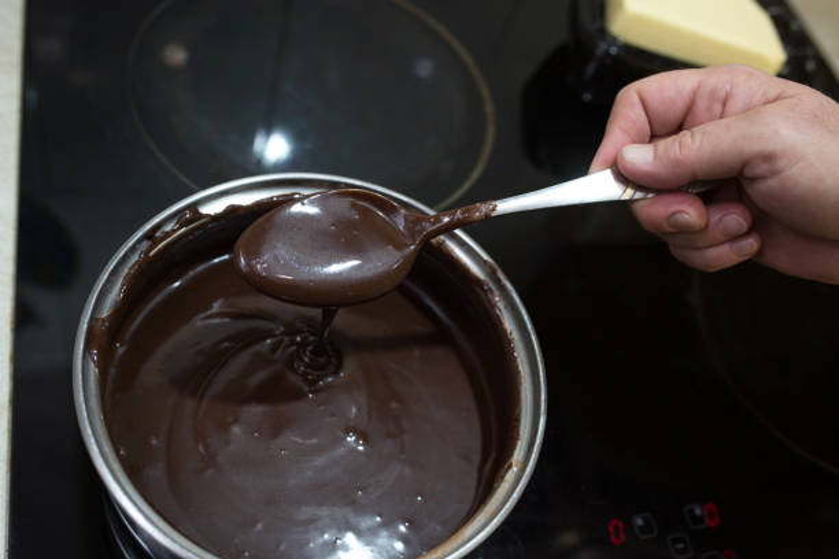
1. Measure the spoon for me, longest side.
18 centimetres.
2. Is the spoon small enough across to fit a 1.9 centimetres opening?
Nope.
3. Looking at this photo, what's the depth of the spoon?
45 centimetres.
